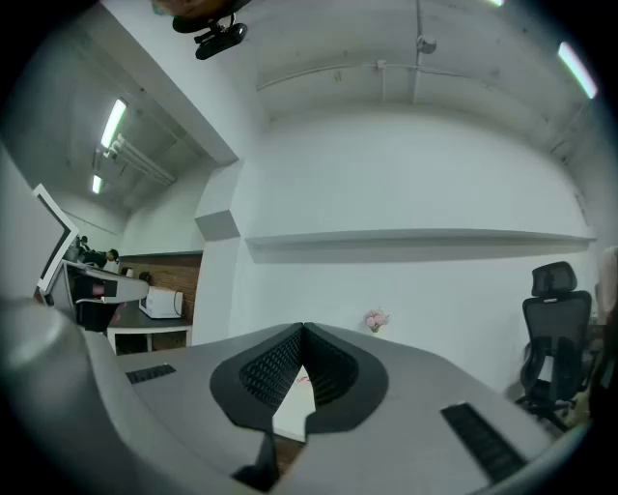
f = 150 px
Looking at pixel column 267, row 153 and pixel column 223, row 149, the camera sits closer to pixel column 223, row 149.
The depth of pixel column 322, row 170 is 0.887 m.
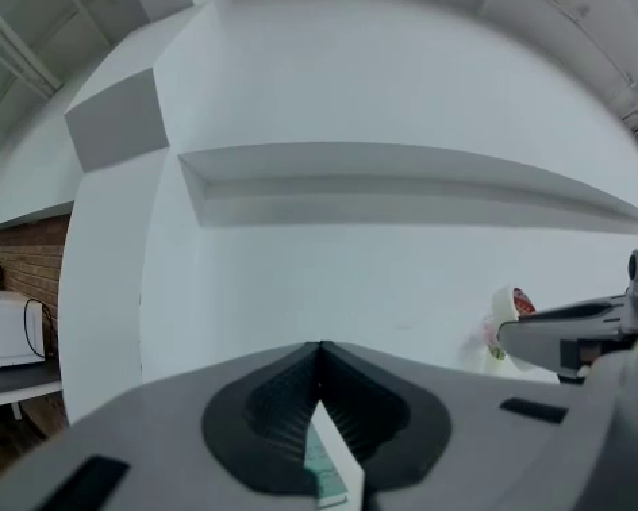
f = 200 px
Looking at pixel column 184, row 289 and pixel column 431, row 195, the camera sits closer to pixel column 184, row 289.
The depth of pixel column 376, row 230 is 0.500 m.
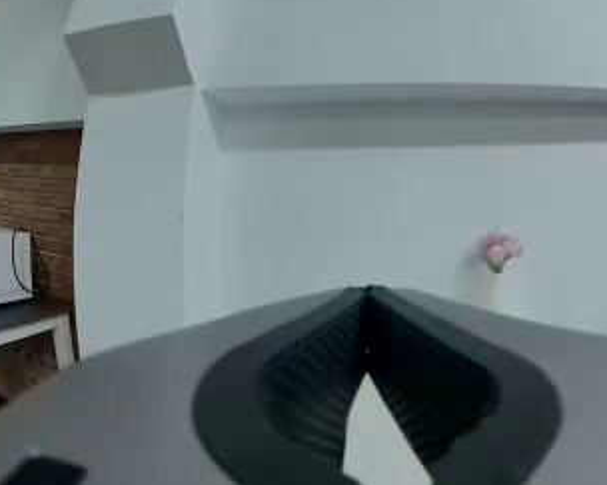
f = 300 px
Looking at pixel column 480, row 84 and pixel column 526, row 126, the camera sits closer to pixel column 480, row 84.
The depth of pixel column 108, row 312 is 0.791 m.
